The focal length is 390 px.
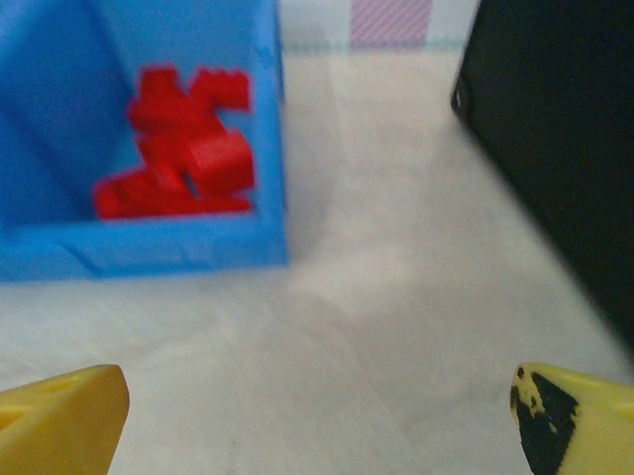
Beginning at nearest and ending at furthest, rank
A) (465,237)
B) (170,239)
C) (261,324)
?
(170,239)
(261,324)
(465,237)

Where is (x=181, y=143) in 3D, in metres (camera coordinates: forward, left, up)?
(0.285, 0.096, 0.070)

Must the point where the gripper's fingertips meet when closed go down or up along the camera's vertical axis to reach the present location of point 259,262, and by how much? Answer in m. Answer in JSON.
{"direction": "up", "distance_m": 0.022}

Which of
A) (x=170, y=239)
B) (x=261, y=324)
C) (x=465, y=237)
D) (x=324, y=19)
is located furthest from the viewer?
(x=324, y=19)

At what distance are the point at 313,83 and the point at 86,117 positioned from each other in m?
0.20

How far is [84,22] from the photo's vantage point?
27.4cm

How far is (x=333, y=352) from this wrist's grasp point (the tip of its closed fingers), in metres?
0.12

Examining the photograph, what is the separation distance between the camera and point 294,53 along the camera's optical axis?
16.40 inches

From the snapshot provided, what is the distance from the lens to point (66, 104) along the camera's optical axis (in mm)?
247

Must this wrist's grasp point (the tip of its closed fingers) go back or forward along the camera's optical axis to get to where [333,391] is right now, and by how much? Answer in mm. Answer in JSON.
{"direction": "forward", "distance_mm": 107}

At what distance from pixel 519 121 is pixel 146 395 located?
0.901ft

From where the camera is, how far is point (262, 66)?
0.18 meters

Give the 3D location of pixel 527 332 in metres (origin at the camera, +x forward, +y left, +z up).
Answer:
(0.218, -0.121, -0.053)

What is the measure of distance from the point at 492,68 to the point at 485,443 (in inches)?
9.13

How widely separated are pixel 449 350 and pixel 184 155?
0.22 m

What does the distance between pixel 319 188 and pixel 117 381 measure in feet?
0.72

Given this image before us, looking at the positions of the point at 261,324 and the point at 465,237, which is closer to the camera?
the point at 261,324

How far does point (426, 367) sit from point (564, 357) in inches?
2.98

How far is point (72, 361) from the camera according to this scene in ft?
0.69

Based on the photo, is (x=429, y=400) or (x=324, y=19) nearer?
(x=429, y=400)

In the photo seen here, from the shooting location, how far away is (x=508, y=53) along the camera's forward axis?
0.24 m

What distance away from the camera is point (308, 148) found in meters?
0.32

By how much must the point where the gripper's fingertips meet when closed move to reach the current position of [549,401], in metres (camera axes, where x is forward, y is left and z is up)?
(-0.014, -0.047, 0.002)

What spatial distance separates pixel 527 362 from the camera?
0.21 meters

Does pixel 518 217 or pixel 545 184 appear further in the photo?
pixel 518 217

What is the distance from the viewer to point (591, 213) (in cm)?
20.8

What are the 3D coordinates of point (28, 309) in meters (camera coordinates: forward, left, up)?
(0.232, 0.171, -0.042)
